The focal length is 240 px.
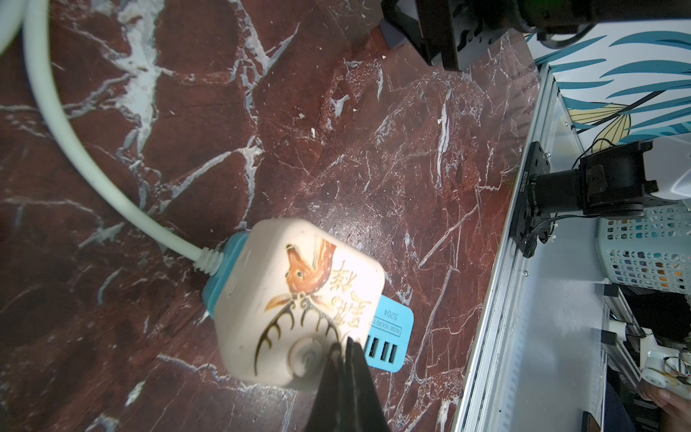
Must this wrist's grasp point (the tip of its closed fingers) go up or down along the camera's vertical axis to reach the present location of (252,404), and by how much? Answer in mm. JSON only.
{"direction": "down", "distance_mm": 69}

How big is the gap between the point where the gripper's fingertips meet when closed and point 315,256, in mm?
37

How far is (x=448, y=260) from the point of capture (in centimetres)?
29.3

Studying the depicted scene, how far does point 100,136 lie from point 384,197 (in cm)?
20.6

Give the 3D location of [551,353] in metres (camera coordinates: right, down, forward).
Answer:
(0.368, 0.230, 0.429)

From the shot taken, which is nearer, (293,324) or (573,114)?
(293,324)

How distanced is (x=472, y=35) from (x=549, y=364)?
52.0 centimetres

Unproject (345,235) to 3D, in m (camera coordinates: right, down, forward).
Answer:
(0.001, 0.017, 0.213)

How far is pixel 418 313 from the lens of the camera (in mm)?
258

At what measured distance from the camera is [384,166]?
244 millimetres

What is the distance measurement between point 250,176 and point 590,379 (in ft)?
2.62

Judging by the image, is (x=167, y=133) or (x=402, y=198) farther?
(x=402, y=198)

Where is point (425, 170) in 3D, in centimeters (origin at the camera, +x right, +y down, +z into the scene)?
(9.4, -4.9, 28.0)

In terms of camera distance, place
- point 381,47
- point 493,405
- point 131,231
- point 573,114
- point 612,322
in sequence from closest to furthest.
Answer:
point 131,231
point 381,47
point 493,405
point 573,114
point 612,322

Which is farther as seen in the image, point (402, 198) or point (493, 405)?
point (493, 405)

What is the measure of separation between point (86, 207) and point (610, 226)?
3.102ft

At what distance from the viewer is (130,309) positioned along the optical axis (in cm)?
13.2

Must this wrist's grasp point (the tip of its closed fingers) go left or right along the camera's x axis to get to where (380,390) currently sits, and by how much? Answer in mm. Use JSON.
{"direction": "right", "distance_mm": 33}

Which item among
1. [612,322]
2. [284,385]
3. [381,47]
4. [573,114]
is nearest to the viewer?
[284,385]

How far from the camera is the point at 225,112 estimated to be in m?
0.17

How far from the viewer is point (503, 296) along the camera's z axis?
1.175 feet

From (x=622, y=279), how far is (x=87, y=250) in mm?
994

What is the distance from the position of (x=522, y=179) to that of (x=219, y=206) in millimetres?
476

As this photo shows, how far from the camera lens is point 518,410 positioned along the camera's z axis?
13.93 inches

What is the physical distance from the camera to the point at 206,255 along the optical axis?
14.0cm

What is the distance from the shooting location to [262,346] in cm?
8.4

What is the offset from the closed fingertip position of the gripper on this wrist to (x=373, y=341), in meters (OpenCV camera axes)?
(0.022, 0.040, 0.089)
